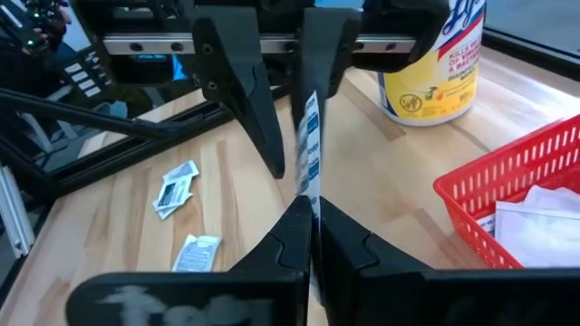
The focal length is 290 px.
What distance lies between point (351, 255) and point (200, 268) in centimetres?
27.4

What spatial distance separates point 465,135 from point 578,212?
0.12m

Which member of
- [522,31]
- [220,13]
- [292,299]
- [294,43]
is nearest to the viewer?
[292,299]

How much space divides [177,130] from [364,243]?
0.47m

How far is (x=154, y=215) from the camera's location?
15.46 inches

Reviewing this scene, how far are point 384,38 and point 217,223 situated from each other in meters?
0.27

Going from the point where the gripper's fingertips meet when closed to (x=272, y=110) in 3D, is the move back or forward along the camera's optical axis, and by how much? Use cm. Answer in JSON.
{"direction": "forward", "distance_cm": 2.1}

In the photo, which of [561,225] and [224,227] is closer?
[561,225]

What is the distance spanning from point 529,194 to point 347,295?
257 millimetres

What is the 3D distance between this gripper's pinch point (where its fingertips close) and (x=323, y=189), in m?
0.22

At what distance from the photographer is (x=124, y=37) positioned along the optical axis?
0.15m

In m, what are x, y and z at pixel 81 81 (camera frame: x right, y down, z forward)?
(-1.021, -0.401, 1.446)

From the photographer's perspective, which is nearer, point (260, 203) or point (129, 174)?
point (260, 203)

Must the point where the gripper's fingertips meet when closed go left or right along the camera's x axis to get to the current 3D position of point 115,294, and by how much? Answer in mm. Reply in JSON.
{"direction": "left", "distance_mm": 31}

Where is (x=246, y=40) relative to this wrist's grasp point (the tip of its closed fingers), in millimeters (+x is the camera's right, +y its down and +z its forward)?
(-29, -74, 26)

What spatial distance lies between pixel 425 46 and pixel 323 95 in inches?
3.22

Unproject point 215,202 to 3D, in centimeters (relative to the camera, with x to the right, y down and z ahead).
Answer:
(-9.1, 5.0, 37.1)

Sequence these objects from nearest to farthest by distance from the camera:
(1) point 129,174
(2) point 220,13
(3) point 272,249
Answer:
1. (3) point 272,249
2. (2) point 220,13
3. (1) point 129,174

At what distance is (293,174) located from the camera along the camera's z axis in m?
0.36

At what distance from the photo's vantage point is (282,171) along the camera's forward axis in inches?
4.96

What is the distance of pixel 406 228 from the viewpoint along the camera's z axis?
0.27 meters

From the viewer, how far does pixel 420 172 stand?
0.997 feet

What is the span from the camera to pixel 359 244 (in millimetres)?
71

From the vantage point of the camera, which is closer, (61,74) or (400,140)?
(400,140)

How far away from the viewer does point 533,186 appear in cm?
24.8

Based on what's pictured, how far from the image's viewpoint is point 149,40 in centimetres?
14.8

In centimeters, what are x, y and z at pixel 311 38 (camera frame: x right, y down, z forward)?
(1.1, -5.9, 14.0)
